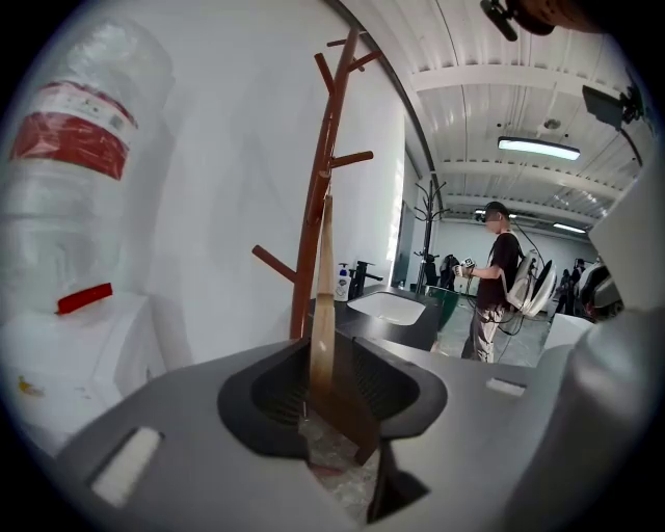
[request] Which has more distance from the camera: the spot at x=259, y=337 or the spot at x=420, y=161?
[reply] It's the spot at x=420, y=161.
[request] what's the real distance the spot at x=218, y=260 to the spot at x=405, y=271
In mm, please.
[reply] Somewhere around 2894mm.
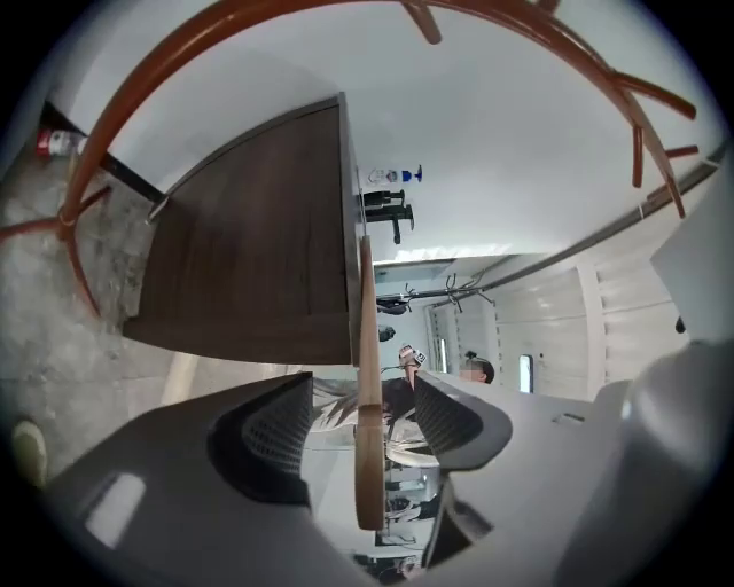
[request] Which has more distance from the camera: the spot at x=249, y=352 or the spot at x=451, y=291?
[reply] It's the spot at x=451, y=291.
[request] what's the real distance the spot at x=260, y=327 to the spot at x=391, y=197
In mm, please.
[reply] Somewhere around 520mm.
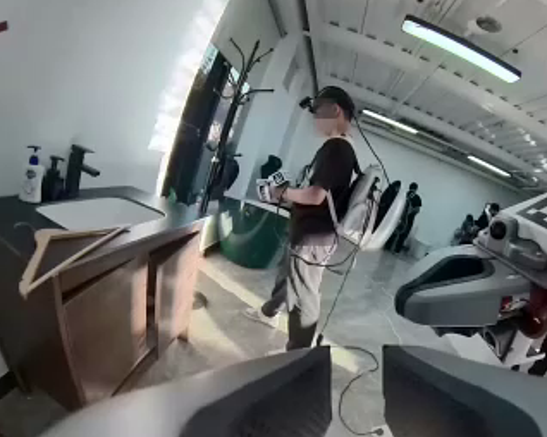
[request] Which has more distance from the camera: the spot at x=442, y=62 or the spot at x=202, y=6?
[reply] It's the spot at x=442, y=62.
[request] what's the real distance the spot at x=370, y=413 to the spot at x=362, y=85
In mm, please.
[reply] Somewhere around 4620mm.
